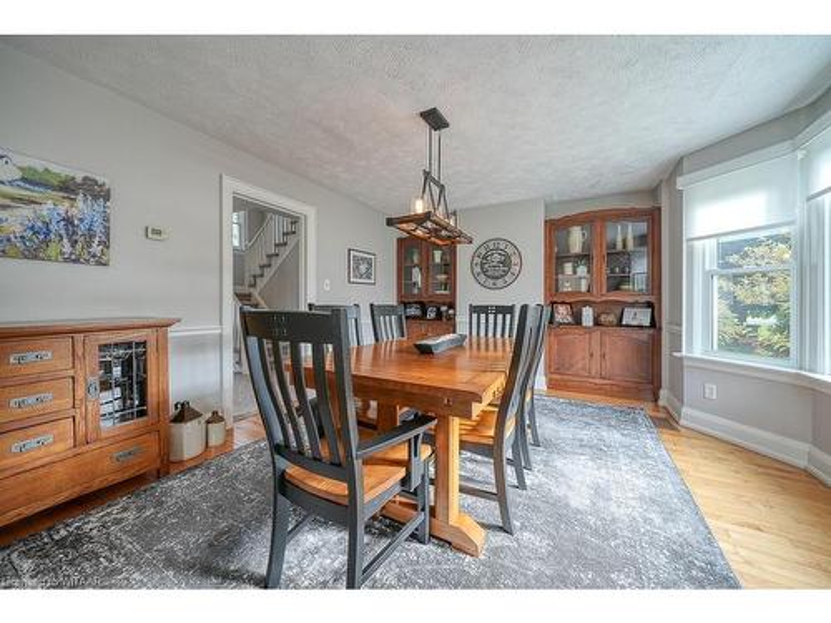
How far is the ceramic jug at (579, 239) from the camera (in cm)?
398.6
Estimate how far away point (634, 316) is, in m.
3.734
